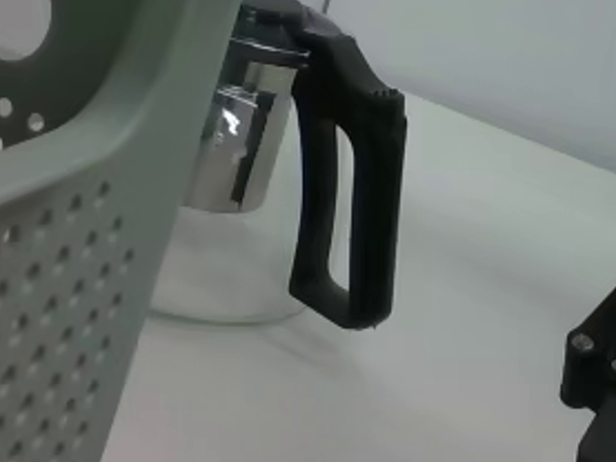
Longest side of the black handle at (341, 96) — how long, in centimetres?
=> 10.8
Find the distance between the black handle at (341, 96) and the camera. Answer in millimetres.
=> 488
